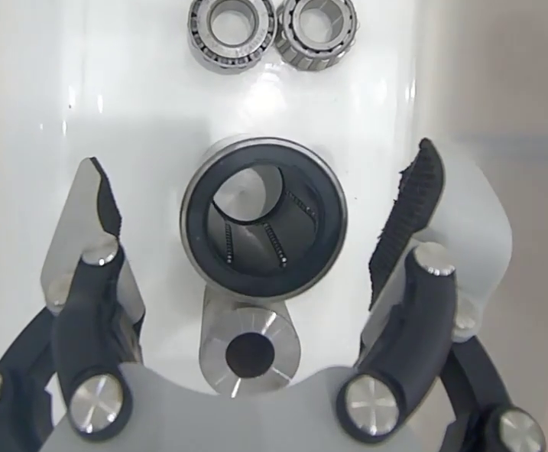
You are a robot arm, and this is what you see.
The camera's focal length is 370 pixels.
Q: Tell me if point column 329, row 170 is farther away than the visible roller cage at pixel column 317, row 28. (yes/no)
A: No.
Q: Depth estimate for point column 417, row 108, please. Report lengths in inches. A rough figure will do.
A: Maybe 7 in.
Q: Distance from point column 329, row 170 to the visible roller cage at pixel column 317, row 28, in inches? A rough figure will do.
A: Close to 3 in.
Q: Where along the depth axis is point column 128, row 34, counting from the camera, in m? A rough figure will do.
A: 0.15 m or so.
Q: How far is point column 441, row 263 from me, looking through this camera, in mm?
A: That's 83 mm.
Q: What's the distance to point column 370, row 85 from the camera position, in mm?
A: It's about 171 mm away.
